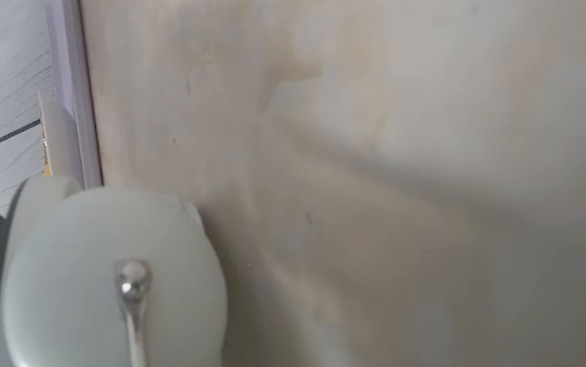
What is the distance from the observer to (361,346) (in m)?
0.10

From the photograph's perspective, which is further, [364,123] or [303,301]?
[303,301]

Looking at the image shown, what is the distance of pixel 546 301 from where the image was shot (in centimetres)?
6.5

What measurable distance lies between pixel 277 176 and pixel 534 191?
60 millimetres

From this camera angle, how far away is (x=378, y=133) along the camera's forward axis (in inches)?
3.27

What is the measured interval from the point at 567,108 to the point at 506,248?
0.02 m

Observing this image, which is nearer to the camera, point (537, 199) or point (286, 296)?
point (537, 199)

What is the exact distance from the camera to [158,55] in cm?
19.0

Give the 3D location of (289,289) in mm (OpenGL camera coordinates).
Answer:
(-2, -22, -119)

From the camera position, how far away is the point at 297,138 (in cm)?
10.4

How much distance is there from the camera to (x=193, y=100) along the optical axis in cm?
15.8

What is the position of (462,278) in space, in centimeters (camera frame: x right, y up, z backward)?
(2.0, -1.1, -7.4)

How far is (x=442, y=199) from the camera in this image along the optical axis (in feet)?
0.24

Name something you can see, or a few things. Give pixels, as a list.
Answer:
- thin metal rod (140,362)

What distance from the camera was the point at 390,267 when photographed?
87 millimetres

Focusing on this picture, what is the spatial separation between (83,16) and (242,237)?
12.22 inches

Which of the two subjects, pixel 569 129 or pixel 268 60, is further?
pixel 268 60
